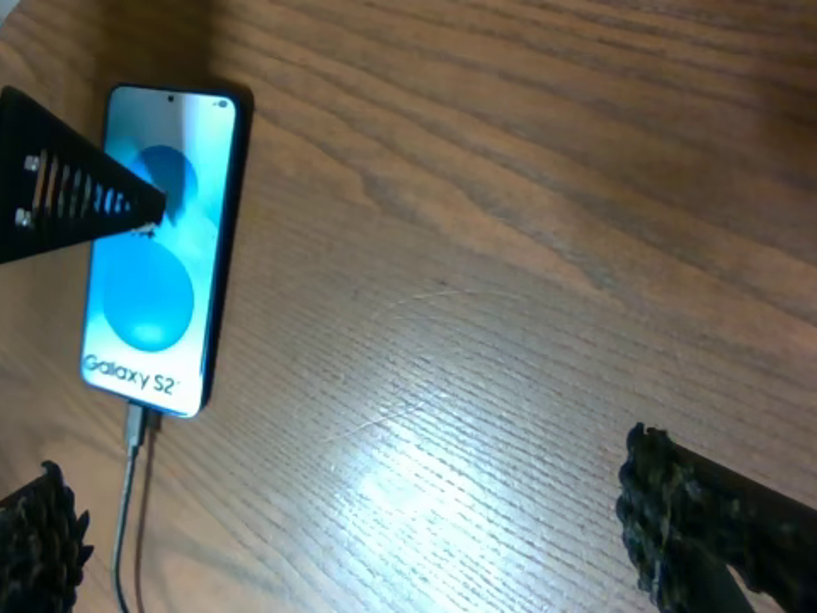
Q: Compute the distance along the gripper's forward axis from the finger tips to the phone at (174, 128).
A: 0.200 m
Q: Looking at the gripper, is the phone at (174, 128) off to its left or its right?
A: left
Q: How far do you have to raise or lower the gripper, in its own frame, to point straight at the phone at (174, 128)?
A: up: 0.038 m
